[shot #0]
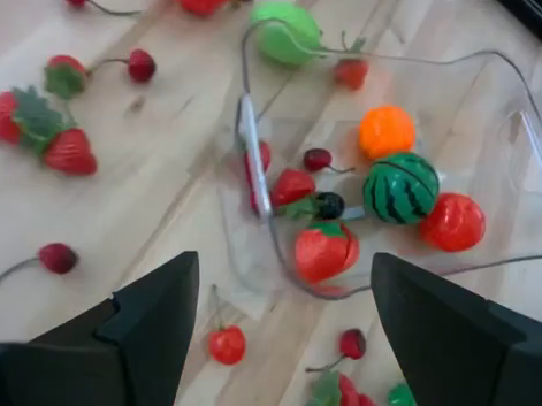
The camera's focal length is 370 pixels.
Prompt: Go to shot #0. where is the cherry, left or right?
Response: Left

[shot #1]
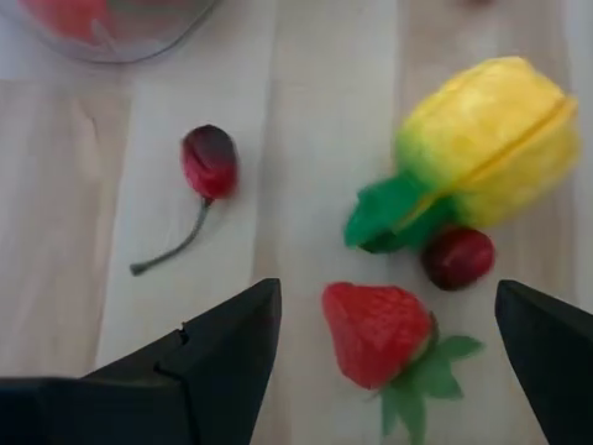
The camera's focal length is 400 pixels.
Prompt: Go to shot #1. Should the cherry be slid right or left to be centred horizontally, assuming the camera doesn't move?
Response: Left

